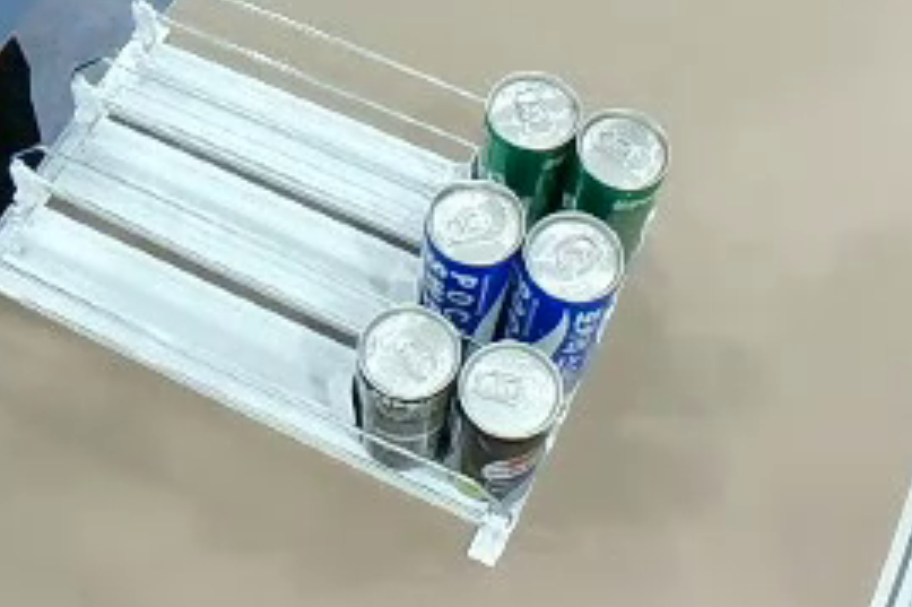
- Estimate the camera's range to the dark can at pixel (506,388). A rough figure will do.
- 0.59 m
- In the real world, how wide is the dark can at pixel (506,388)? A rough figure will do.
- 0.05 m
